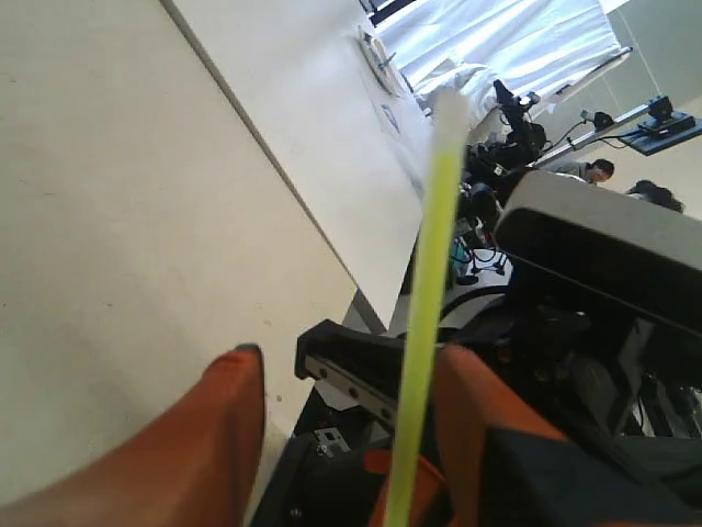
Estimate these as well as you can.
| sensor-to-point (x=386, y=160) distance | 1.3 m. |
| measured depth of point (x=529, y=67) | 3.0 m. |
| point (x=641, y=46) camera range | 4.4 m. |
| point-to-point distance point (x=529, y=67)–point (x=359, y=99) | 2.0 m. |
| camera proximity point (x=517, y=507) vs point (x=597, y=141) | Point (x=517, y=507). |
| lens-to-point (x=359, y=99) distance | 1.3 m. |
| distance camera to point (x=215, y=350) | 0.4 m. |
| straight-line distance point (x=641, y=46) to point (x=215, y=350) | 4.9 m. |
